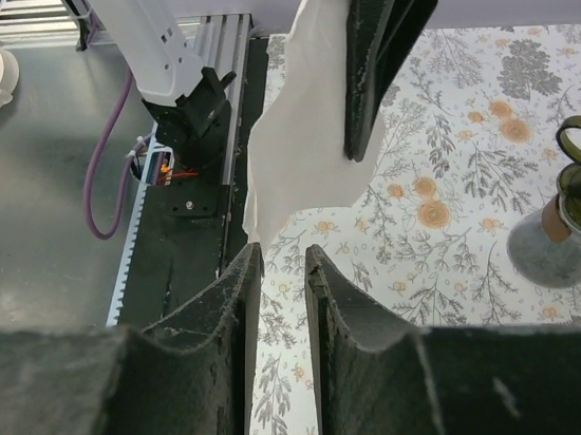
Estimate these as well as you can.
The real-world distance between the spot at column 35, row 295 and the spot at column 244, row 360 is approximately 52 centimetres.
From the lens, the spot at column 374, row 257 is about 50 centimetres away.
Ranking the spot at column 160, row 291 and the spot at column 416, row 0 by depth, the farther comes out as the spot at column 160, row 291.
